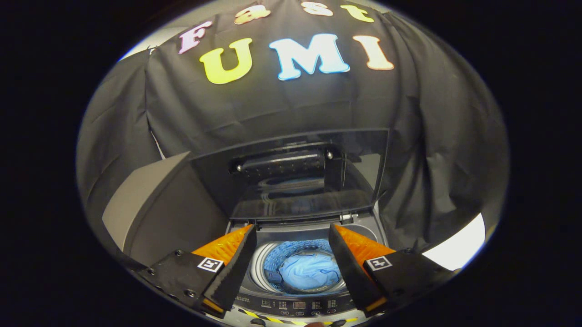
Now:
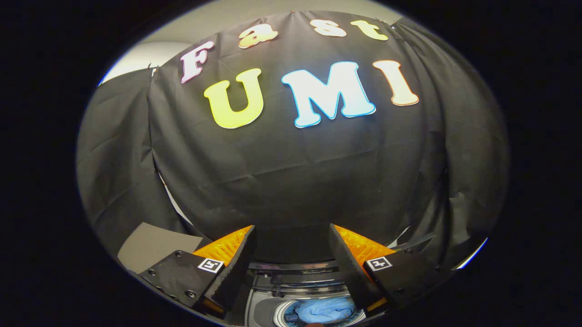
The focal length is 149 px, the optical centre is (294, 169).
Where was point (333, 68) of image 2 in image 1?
[314, 37]
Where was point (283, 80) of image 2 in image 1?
[271, 45]
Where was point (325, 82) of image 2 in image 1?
[307, 47]
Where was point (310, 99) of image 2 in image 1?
[292, 59]
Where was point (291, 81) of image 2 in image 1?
[277, 46]
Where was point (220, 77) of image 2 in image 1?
[215, 46]
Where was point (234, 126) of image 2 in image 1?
[225, 81]
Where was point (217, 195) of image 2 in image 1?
[205, 145]
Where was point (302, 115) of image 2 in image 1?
[285, 70]
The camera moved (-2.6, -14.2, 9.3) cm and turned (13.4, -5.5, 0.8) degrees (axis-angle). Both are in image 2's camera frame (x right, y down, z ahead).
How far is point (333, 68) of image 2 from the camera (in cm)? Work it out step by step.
Same point in image 1: (314, 37)
Lens distortion: too large to triangulate
Depth ≈ 48.5 cm
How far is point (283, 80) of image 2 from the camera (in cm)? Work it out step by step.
Same point in image 1: (271, 45)
Lens distortion: too large to triangulate
Depth ≈ 55.0 cm
